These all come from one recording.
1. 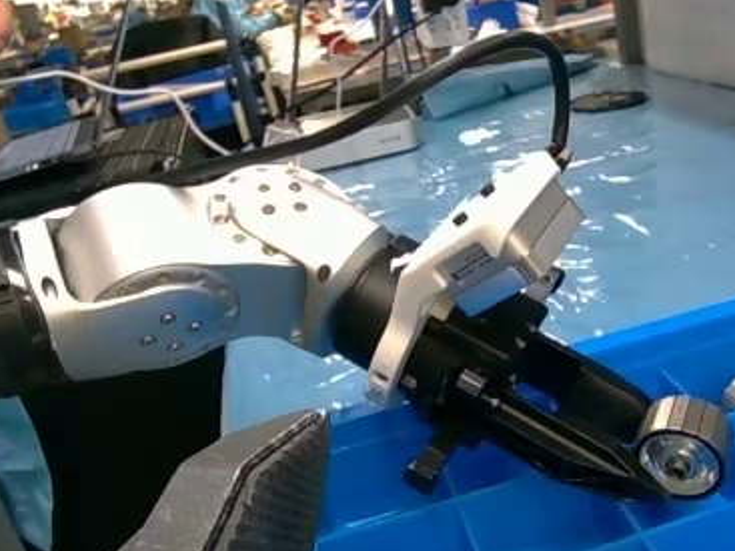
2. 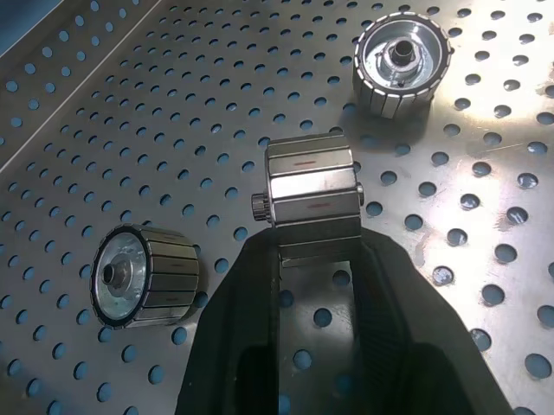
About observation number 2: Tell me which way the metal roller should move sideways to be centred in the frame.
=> Right
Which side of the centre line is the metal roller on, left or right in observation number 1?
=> Right
